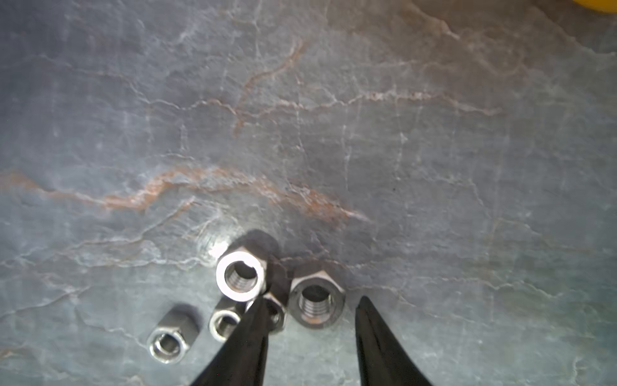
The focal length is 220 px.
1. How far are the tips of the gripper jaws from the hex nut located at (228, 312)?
About 0.039 m.
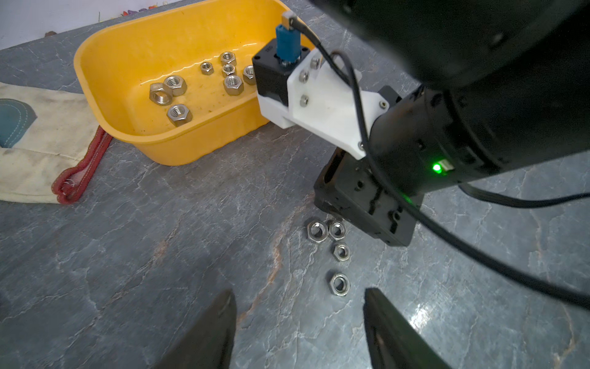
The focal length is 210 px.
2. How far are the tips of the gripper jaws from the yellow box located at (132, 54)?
About 0.319 m.
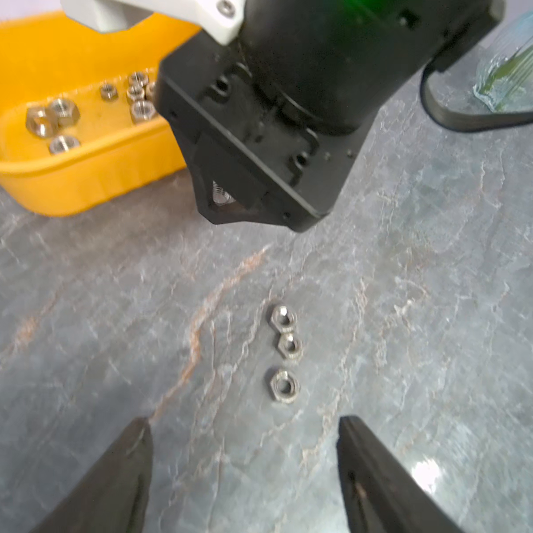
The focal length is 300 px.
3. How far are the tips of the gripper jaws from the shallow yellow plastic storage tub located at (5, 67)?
About 0.343 m.
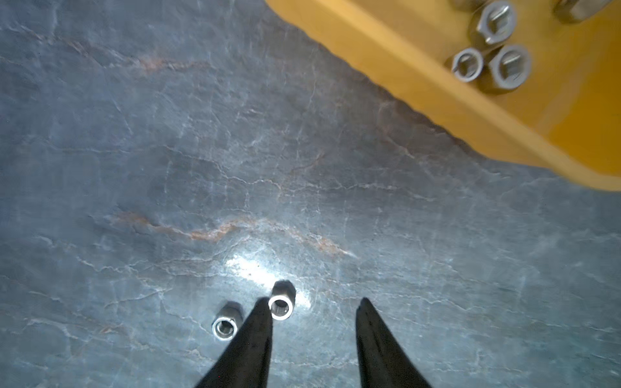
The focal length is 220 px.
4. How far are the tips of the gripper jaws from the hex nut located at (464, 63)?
About 0.164 m.
